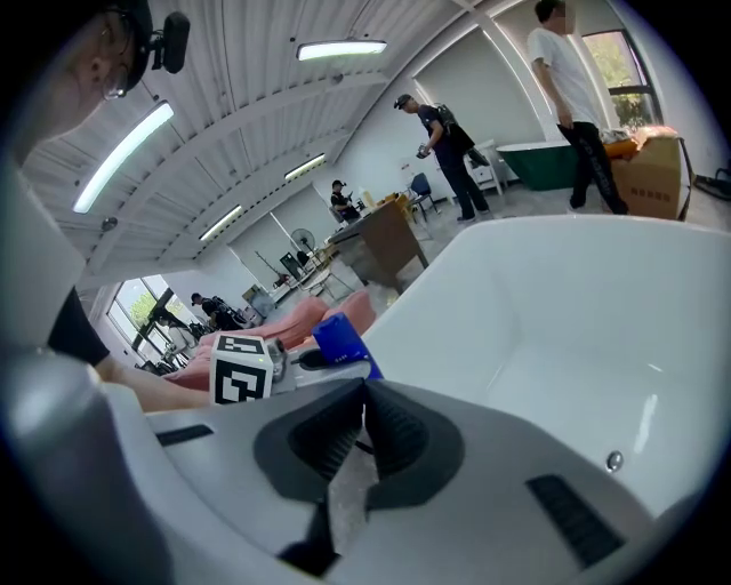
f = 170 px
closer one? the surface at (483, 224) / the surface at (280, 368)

The surface at (280, 368).

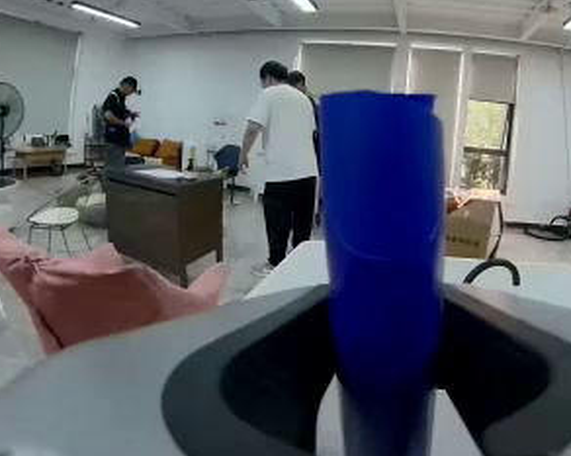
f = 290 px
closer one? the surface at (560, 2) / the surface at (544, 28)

The surface at (560, 2).

